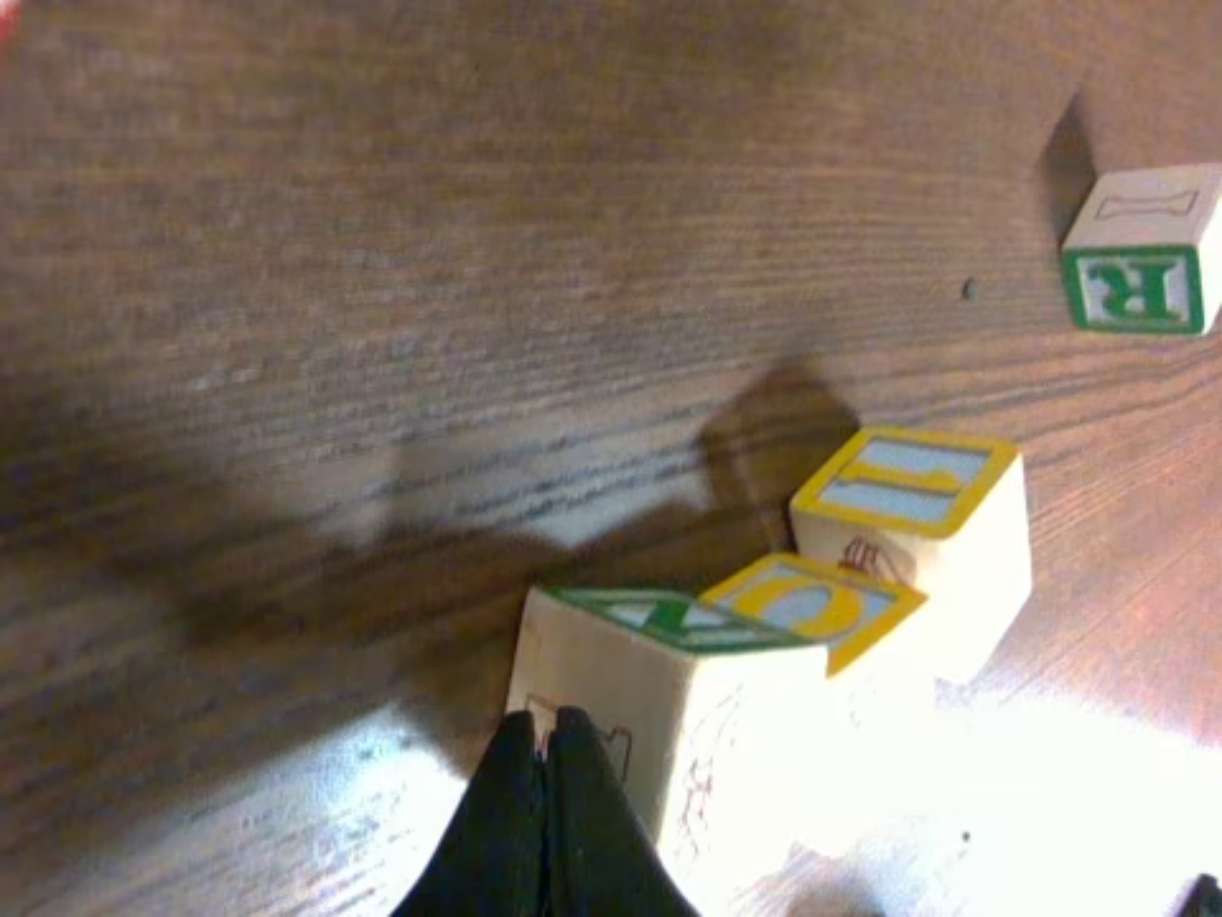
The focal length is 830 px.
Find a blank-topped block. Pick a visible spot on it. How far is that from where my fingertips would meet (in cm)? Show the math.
Where the fingertips would meet: pixel (543, 752), depth ≈ 9.5 cm
Blank-topped block: pixel (1157, 233), depth ≈ 20.1 cm
Forward = object depth − fingertip depth = 20.1 − 9.5 = 10.6 cm
Right of the fingertips ≈ 15.0 cm
Down from the fingertips ≈ -9.0 cm
Straight-line distance = √(forward² + right² + down²) = √(10.6² + 15.0² + (-9.0)²) = 20.5 cm
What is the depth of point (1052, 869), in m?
0.288
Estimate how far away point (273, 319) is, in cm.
8.6
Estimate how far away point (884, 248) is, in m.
0.160
